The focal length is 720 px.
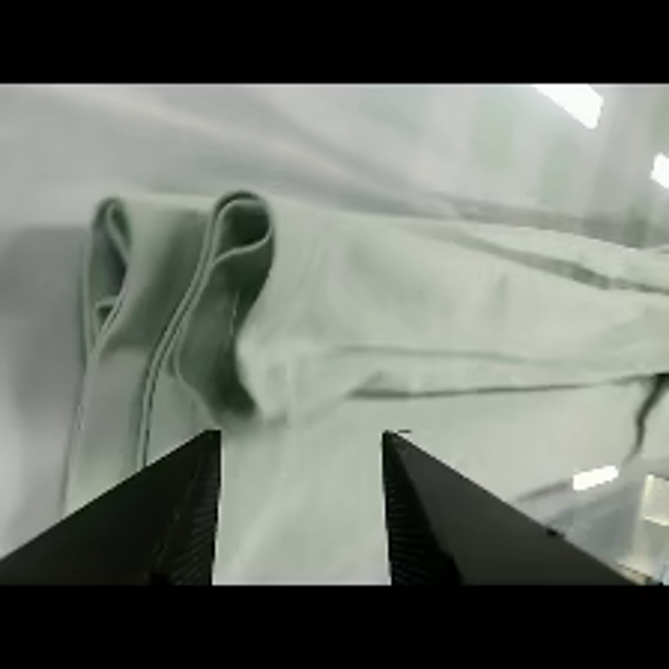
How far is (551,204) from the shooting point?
368 mm

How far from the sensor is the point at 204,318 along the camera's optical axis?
203 millimetres

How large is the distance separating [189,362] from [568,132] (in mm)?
259

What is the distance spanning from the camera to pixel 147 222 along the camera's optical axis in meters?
0.18

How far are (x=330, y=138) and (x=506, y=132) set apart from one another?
0.12m

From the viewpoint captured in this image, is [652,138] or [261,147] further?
[652,138]

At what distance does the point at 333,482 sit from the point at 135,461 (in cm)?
9.6

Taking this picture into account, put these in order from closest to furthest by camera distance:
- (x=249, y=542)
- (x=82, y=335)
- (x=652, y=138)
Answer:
1. (x=82, y=335)
2. (x=249, y=542)
3. (x=652, y=138)

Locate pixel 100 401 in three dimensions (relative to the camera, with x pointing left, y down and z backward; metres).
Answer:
(0.055, 0.014, -0.186)

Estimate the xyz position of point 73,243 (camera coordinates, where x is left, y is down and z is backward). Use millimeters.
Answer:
(57, -25, -171)

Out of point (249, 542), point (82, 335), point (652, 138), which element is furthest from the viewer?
point (652, 138)

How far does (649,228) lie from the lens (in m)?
0.49

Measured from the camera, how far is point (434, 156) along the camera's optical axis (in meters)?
0.28

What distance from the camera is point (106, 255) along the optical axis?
0.18 m

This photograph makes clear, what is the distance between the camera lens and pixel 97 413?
0.19 meters

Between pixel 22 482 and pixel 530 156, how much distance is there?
0.883 feet

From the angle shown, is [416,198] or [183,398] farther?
[416,198]

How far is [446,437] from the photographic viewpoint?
33.4cm

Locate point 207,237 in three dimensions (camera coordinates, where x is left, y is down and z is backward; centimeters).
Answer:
(2.8, -3.0, -19.5)

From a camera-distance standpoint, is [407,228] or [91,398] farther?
[407,228]

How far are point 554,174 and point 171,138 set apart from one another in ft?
0.79

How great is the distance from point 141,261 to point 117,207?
0.01 metres

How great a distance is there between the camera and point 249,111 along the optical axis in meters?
0.20
